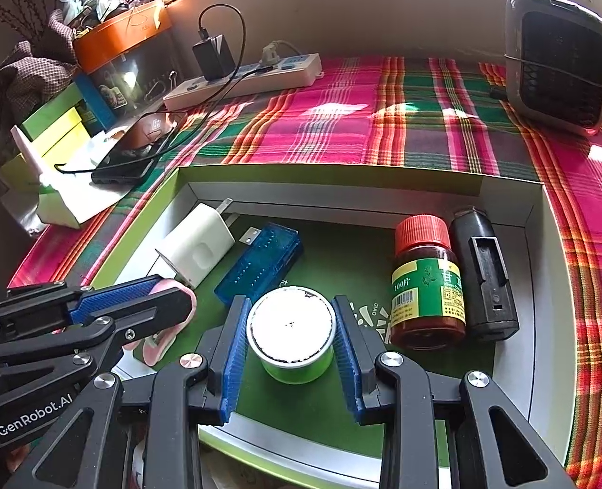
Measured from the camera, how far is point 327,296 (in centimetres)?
14.9

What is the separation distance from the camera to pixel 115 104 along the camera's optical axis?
0.488 meters

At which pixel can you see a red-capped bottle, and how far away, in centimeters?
[427,288], 10.5 centimeters

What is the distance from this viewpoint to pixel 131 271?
0.174 metres

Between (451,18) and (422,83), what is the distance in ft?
0.552

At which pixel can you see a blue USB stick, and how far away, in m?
[261, 266], 0.151 m

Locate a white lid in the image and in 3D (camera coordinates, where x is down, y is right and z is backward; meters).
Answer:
(292,326), at (0.031, -0.003, -0.107)

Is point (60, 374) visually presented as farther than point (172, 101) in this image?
No

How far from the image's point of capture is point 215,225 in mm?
163

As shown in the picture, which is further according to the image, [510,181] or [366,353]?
[510,181]

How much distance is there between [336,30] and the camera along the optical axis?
0.390 meters

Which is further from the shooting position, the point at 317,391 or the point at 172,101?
the point at 172,101

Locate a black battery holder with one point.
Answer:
(485, 274)

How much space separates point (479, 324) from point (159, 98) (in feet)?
2.139

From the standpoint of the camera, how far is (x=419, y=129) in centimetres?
22.7

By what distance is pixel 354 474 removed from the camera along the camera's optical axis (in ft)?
0.300

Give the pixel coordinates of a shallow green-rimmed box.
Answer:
[537,293]

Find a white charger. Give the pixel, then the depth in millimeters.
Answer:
(199,252), 160 millimeters

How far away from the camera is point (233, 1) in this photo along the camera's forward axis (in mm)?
399

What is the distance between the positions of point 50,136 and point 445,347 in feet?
2.028

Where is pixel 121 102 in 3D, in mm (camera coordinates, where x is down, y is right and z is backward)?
(-297, -378, -480)

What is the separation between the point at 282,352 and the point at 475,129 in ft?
0.780

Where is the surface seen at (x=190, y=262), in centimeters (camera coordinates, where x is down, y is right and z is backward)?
(1.1, -6.2, -15.6)
